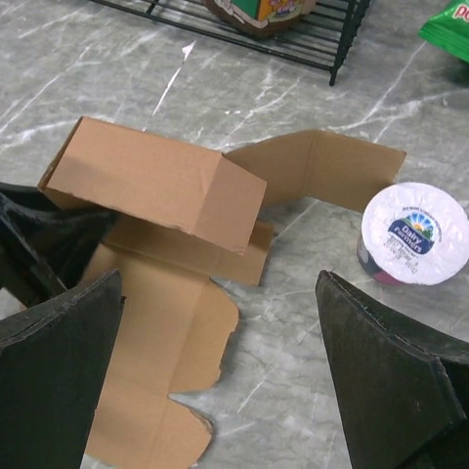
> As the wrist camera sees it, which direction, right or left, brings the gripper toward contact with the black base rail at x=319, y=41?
right
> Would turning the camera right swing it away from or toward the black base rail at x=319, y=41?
toward
